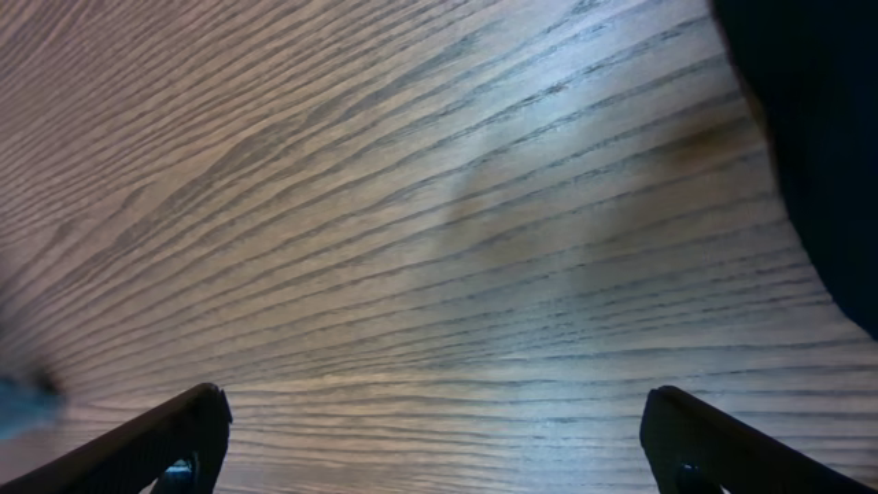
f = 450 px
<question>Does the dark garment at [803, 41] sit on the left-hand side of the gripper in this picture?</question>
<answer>No</answer>
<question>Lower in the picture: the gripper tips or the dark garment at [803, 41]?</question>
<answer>The gripper tips</answer>
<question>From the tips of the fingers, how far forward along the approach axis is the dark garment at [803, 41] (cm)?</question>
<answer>4.9</answer>
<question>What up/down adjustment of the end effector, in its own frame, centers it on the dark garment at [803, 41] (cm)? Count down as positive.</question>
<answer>-7.2</answer>
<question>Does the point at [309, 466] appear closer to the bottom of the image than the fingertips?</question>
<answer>Yes</answer>
